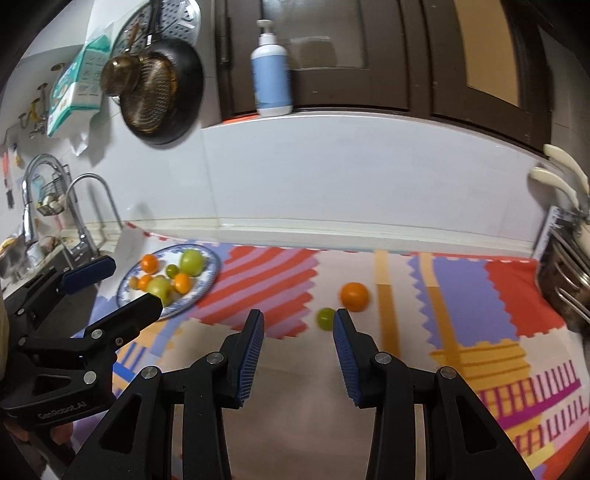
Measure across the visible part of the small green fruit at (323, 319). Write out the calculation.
Real span ~ 3.0 cm
Endpoints: (322, 330), (326, 307)
Apparent span = sqrt((326 - 322)**2 + (330 - 307)**2) = 23 px
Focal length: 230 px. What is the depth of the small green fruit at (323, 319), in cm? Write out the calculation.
Depth = focal length * real span / apparent span = 230 * 3.0 / 23 = 30.0 cm
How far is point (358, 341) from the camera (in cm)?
8.9
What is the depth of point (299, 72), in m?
0.31
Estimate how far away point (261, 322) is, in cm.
11.5
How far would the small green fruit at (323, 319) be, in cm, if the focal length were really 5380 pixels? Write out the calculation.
Depth = focal length * real span / apparent span = 5380 * 3.0 / 23 = 701.7 cm
